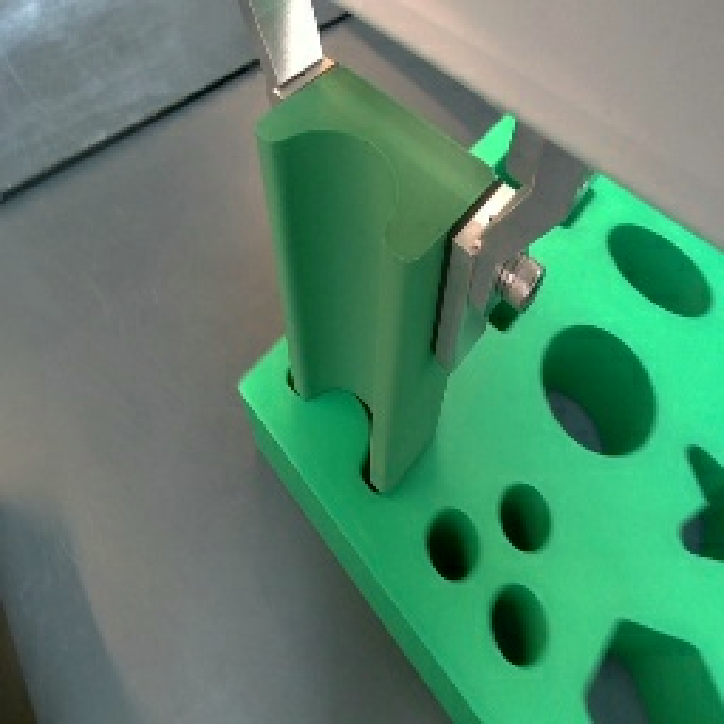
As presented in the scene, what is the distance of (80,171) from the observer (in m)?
0.328

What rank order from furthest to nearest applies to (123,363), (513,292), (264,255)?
(264,255) > (123,363) > (513,292)

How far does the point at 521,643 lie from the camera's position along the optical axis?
0.608 ft

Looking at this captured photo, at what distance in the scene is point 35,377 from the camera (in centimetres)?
25.7

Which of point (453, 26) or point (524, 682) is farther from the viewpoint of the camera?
point (524, 682)

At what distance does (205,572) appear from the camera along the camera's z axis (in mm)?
215

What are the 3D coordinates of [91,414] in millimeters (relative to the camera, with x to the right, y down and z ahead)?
(-149, 22, 249)

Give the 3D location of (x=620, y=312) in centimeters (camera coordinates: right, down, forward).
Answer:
(13.4, -1.9, 22.1)

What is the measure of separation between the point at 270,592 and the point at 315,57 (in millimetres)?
174

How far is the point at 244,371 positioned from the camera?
10.28 inches

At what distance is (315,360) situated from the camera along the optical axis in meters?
0.185

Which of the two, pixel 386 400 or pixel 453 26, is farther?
pixel 386 400

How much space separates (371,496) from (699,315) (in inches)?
7.58

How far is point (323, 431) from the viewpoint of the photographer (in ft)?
0.635

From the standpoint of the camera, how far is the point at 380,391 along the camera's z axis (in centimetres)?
14.1

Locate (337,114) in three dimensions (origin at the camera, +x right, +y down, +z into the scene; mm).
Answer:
(-5, -54, 128)

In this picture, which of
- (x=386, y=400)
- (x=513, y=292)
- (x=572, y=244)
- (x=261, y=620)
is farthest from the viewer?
(x=572, y=244)

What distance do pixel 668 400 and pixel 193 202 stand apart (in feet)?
0.990

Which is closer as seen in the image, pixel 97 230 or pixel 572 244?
pixel 572 244

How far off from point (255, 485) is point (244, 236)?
136mm

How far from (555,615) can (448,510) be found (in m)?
0.048

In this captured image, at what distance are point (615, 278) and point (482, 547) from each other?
135 mm

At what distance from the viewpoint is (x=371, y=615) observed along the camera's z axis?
0.684 feet
